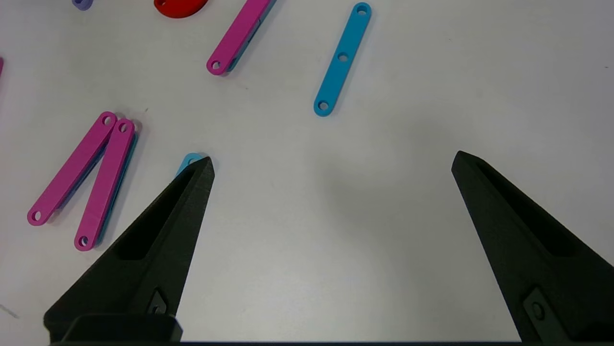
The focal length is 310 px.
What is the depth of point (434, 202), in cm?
26.7
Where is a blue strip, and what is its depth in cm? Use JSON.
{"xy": [324, 102], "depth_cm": 29.2}
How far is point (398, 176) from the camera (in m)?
0.28
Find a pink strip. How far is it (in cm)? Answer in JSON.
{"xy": [60, 186], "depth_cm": 29.8}
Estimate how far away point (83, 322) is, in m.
0.06
